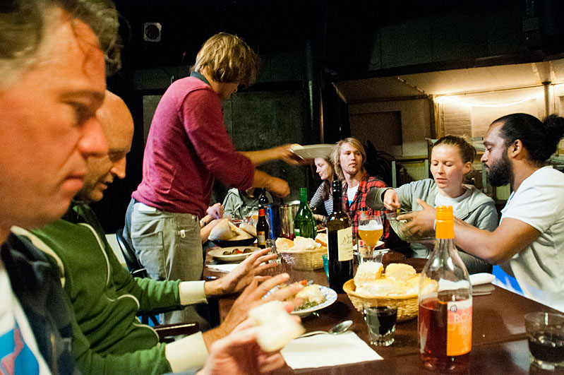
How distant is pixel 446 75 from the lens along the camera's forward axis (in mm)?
8602

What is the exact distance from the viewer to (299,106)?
6.88m

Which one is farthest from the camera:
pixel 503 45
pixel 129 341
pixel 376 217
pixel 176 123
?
pixel 503 45

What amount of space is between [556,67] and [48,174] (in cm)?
966

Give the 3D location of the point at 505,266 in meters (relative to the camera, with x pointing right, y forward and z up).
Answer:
(1.06, 1.88, -0.38)

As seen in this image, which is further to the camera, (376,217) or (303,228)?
(303,228)

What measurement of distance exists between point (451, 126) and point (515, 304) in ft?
35.5

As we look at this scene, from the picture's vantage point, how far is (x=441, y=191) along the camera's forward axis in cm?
270

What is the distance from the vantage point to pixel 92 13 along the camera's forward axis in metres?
0.54

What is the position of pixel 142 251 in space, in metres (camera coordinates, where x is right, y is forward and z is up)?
(-0.71, 2.01, -0.32)

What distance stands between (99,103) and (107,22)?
6.9 inches

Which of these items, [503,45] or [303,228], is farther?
[503,45]

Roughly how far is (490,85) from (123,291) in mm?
10960

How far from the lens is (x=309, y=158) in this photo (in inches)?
92.6

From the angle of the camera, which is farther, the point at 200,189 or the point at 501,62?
the point at 501,62

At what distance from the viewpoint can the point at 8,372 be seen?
0.53 m

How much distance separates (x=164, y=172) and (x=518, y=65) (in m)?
8.24

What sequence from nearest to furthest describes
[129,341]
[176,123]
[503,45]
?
[129,341] → [176,123] → [503,45]

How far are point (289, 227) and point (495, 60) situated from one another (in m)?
5.22

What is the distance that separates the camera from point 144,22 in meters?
5.38

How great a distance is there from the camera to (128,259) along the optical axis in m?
2.30

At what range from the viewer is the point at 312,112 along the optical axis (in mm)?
6617

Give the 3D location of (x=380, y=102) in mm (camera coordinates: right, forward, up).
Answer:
(2835, 11336, 2430)
